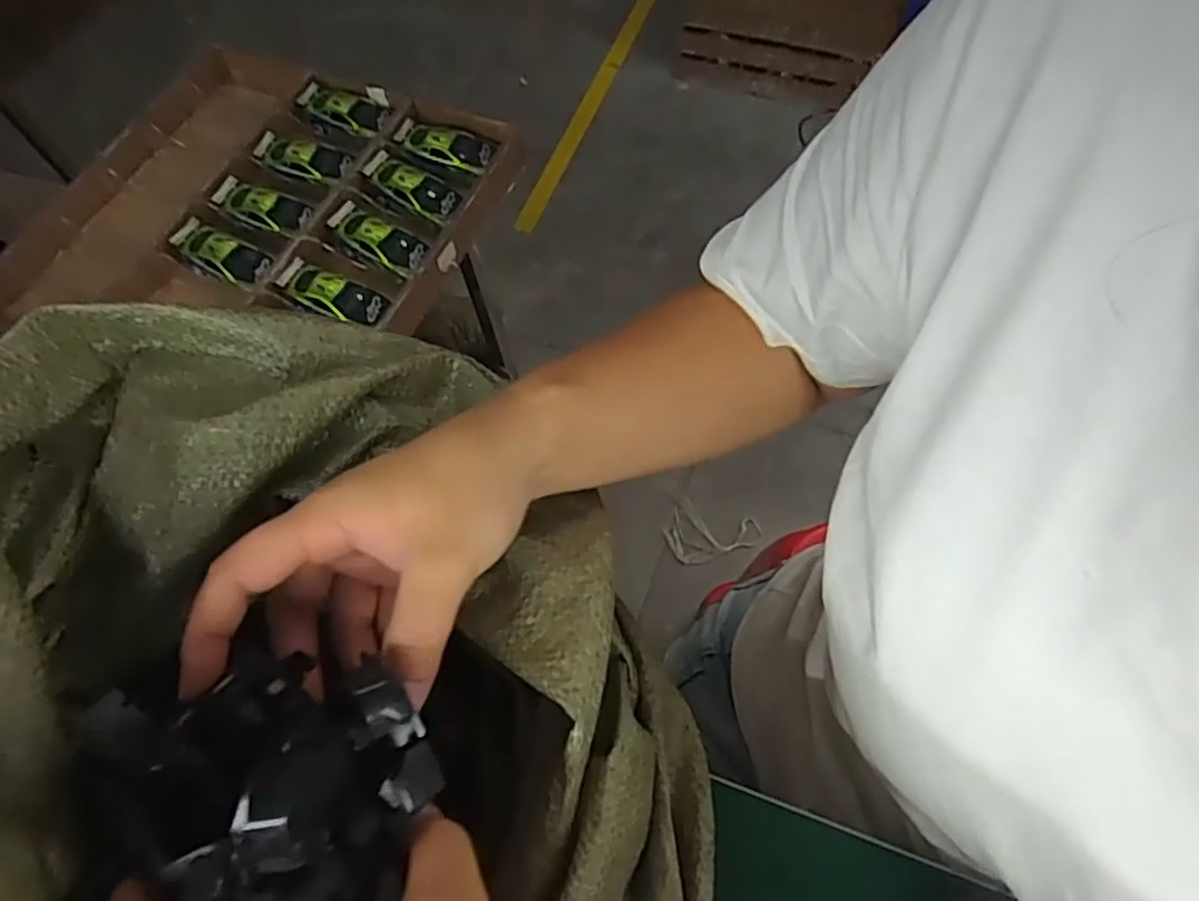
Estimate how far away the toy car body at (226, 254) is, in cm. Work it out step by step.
Endpoints: (174, 232), (262, 275)
True size ≈ 10.9 cm
Size in the image = √((262 - 174)² + (275 - 232)²) = 98 px
Focal length ≈ 720 px
Depth = focal length · true size / size in the image = 720 · 10.9 / 98 = 80.1 cm
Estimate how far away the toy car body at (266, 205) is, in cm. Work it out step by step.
Endpoints: (212, 191), (305, 222)
True size ≈ 11.3 cm
Size in the image = √((305 - 212)² + (222 - 191)²) = 98 px
Depth = focal length · true size / size in the image = 720 · 11.3 / 98 = 83.0 cm
